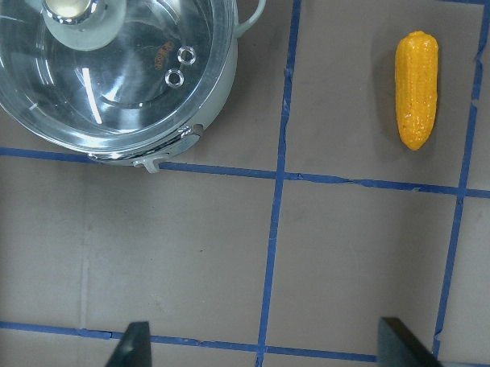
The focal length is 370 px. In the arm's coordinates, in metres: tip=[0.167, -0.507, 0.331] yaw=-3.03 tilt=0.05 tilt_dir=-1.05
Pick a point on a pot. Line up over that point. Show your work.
Pot: pixel (122, 82)
Where the gripper would land: (249, 225)
Gap right in the image ~ -0.143 m
Gap up in the image ~ 0.175 m
Image right, in the arm's axes = (cos(yaw), sin(yaw)) = (cos(-3.03), sin(-3.03)) = (-0.994, -0.111)
Image up, in the arm's axes = (-sin(yaw), cos(yaw)) = (0.111, -0.994)
Move = gap right * image right + gap up * image up = -0.143 * (-0.994, -0.111) + 0.175 * (0.111, -0.994) = (0.162, -0.158) m
Target = tip + move = (0.167, -0.507) + (0.162, -0.158) = (0.329, -0.665) m
Length of the move = sqrt(0.162**2 + (-0.158)**2) = 0.226 m
Already lined up (within 0.02 m)? 0.226 >= 0.02, so no
